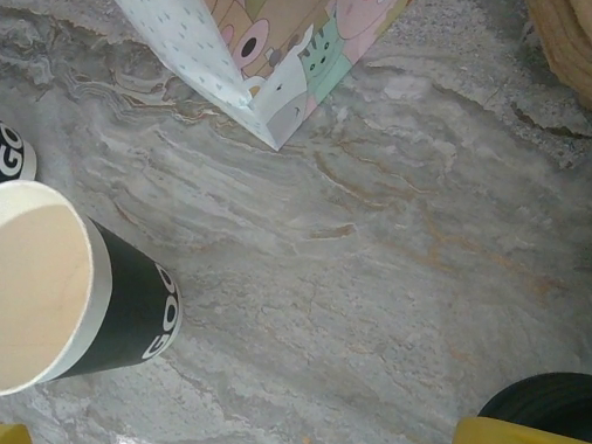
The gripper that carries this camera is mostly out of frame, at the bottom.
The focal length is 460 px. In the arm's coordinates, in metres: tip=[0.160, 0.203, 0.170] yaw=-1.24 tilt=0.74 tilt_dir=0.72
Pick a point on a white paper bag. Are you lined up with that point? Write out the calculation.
White paper bag: at (260, 48)
Where the gripper would land if lowered straight down: (344, 402)
Error right in the picture: about -0.013 m
Error up in the picture: about 0.150 m
Picture right, in the arm's axes = (cos(yaw), sin(yaw)) = (cos(-1.24), sin(-1.24)) = (0.325, -0.946)
Picture up, in the arm's axes = (-sin(yaw), cos(yaw)) = (0.946, 0.325)
Move = error right * picture right + error up * picture up = -0.013 * (0.325, -0.946) + 0.150 * (0.946, 0.325) = (0.138, 0.061) m
Goal = tip + move = (0.160, 0.203) + (0.138, 0.061) = (0.298, 0.264) m
Length of the move = sqrt(0.138^2 + 0.061^2) = 0.151 m
Lined up (within 0.02 m)? 0.151 >= 0.02, so no
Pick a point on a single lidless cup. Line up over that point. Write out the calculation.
Single lidless cup: at (14, 288)
Where the gripper would land if lowered straight down: (344, 402)
Error right in the picture: about -0.140 m
Error up in the picture: about 0.058 m
Picture right, in the arm's axes = (cos(yaw), sin(yaw)) = (cos(-1.24), sin(-1.24)) = (0.325, -0.946)
Picture up, in the arm's axes = (-sin(yaw), cos(yaw)) = (0.946, 0.325)
Move = error right * picture right + error up * picture up = -0.140 * (0.325, -0.946) + 0.058 * (0.946, 0.325) = (0.009, 0.151) m
Goal = tip + move = (0.160, 0.203) + (0.009, 0.151) = (0.169, 0.354) m
Length of the move = sqrt(0.009^2 + 0.151^2) = 0.151 m
Lined up to begin with (within 0.02 m)? 0.151 >= 0.02, so no
